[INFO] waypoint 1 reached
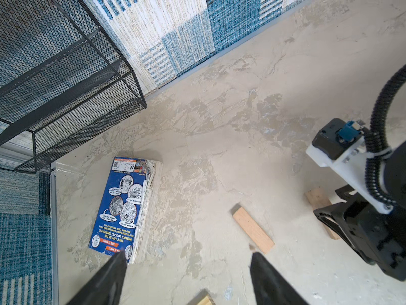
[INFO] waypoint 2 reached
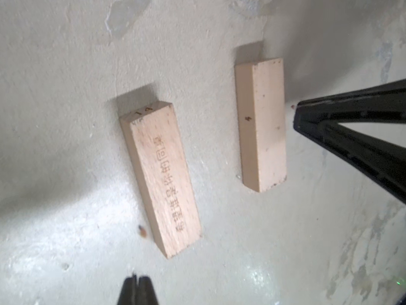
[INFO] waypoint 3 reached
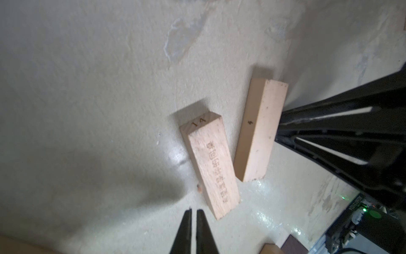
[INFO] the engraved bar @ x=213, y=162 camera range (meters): 0.093
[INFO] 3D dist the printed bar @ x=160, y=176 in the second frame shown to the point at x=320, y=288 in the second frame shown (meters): 0.218
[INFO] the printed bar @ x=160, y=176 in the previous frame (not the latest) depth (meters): 0.129
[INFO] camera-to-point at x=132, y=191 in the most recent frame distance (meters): 0.091
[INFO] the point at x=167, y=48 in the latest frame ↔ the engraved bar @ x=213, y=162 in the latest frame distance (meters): 0.070
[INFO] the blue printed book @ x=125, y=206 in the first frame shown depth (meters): 0.361
